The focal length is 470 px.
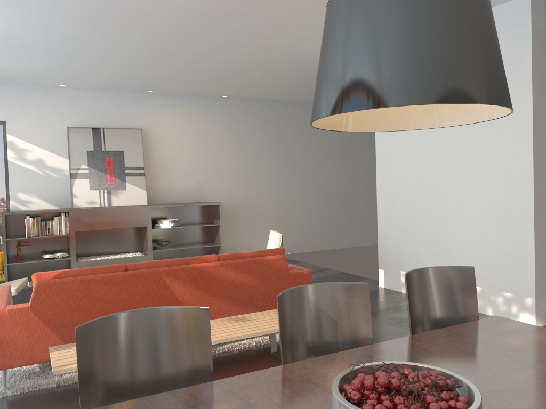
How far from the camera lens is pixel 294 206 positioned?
9872 millimetres

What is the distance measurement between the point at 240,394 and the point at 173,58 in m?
5.42

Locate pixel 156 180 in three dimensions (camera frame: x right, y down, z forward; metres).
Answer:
(-2.10, -0.36, 8.53)

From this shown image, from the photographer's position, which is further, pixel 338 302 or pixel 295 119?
pixel 295 119

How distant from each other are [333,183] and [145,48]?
5.60 metres

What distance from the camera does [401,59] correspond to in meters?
1.14

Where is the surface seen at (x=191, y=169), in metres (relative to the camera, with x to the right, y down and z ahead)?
(-1.53, -0.59, 8.83)

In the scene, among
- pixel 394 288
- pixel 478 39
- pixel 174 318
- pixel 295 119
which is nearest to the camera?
pixel 478 39

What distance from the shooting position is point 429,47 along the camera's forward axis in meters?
1.13

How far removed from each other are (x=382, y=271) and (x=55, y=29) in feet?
16.1

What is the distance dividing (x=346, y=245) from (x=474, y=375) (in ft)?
29.0

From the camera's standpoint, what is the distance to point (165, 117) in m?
8.59

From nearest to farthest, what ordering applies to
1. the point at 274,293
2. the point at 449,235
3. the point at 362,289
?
the point at 362,289 → the point at 274,293 → the point at 449,235

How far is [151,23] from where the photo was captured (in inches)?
193

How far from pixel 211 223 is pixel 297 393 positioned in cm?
718

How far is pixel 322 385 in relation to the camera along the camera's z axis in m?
1.67

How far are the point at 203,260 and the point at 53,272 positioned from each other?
1135mm

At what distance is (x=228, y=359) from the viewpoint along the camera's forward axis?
12.8ft

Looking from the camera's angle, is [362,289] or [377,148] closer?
[362,289]

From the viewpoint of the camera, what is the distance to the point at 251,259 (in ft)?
13.4

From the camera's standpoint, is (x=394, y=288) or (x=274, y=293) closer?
(x=274, y=293)

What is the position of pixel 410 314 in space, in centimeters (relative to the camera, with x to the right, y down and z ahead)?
(67, 56, 231)

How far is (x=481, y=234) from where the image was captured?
4987mm
